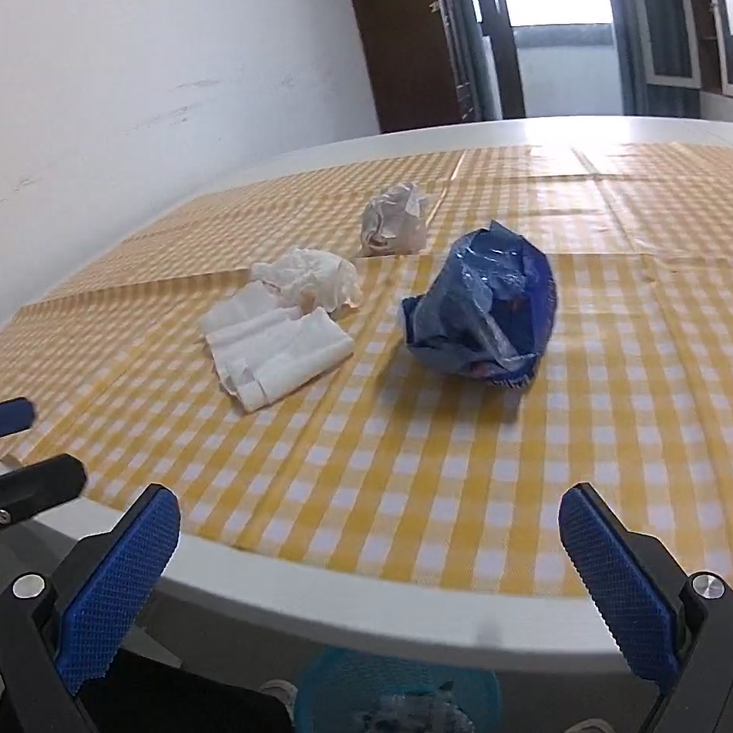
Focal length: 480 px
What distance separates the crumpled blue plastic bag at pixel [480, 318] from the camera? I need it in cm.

Depth: 20.3 centimetres.

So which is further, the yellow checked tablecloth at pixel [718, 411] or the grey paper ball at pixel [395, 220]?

The grey paper ball.

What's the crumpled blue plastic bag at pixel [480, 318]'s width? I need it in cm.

About 6.1 centimetres, judging by the image.

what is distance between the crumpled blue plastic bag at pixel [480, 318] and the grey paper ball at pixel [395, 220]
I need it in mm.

approx 210 millimetres

